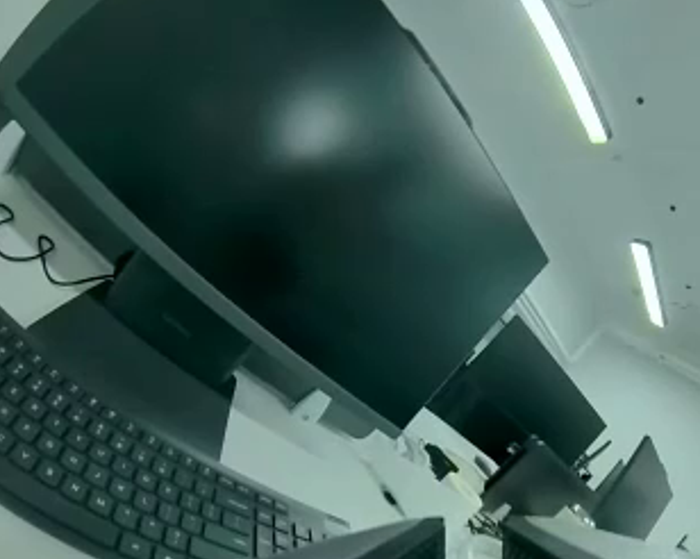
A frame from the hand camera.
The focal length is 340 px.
Do you think point (560, 57) or point (442, 32) is closer to the camera? Tell me briefly.
Point (560, 57) is closer to the camera.

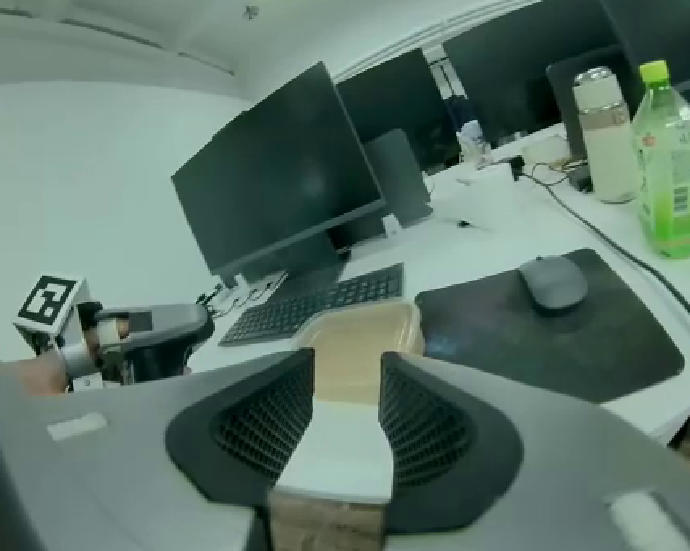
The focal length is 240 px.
Do you think the mouse seen at (553, 285) or the desk seen at (450, 254) is closer to the camera? Tell me briefly.
The mouse is closer to the camera.

